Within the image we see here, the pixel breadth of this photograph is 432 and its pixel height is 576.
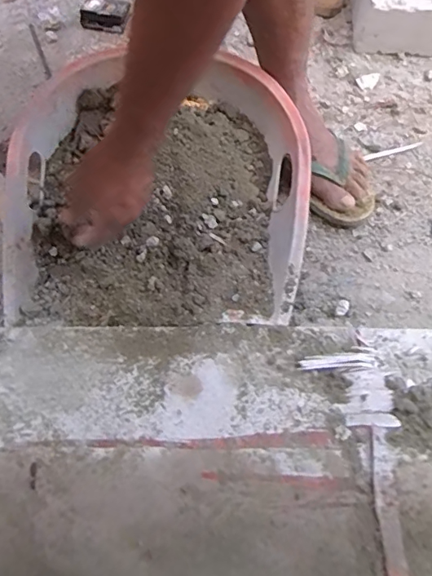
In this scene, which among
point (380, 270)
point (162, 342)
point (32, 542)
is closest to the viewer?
point (32, 542)

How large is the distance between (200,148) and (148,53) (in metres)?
0.31

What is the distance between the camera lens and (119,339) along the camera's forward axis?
0.60 meters

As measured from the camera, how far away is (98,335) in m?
0.61

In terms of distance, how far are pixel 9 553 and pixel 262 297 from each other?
0.40 metres

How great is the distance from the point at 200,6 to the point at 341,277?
44.4 centimetres

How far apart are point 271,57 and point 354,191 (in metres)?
0.23

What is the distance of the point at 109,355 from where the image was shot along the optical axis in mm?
594

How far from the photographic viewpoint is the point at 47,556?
495mm

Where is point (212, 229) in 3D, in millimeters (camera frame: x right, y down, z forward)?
(-5, -82, 669)

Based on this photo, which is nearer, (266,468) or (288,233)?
(266,468)

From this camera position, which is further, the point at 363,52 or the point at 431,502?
the point at 363,52

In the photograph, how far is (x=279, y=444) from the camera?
0.54 metres

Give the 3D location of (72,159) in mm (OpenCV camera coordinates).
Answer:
(-216, -194, 705)

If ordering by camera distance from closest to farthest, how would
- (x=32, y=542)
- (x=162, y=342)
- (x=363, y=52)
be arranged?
1. (x=32, y=542)
2. (x=162, y=342)
3. (x=363, y=52)

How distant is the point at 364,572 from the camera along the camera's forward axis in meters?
0.48

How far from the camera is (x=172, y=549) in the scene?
1.631 ft

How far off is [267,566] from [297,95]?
60.0 cm

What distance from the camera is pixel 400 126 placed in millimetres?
828

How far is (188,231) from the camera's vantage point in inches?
26.21

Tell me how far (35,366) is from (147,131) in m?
0.34

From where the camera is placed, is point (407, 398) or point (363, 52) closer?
point (407, 398)

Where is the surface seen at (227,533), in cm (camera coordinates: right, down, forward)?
(1.2, 25.0, 50.3)
